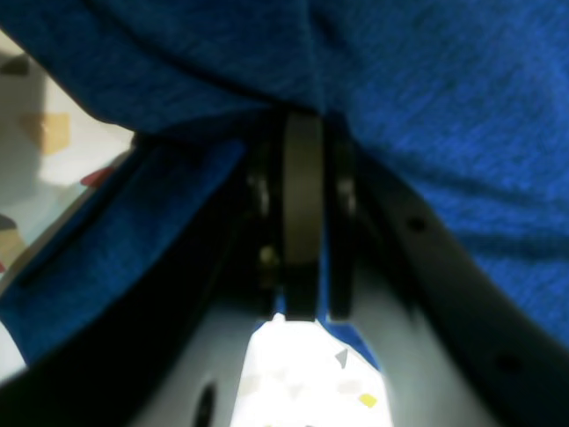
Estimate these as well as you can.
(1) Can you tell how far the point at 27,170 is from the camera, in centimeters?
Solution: Close to 13.1 centimeters.
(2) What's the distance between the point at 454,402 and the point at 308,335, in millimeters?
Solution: About 119 millimeters.
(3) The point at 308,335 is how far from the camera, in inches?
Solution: Roughly 7.0 inches from the viewpoint.
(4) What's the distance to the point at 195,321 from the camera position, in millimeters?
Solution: Approximately 64 millimeters.
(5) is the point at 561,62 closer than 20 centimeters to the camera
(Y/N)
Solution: Y.
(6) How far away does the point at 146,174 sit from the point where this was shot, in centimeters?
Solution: Somewhere near 12.5 centimeters.
